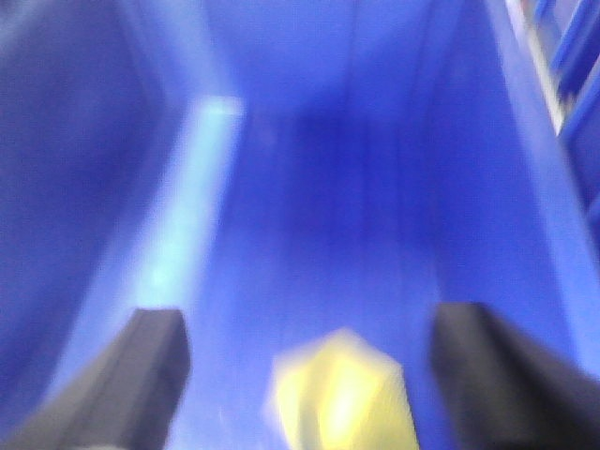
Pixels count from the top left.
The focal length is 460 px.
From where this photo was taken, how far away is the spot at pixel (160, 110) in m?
0.51 meters
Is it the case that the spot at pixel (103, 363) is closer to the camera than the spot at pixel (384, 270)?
yep
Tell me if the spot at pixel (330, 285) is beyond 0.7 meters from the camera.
nope
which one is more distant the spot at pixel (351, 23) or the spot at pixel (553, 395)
the spot at pixel (351, 23)
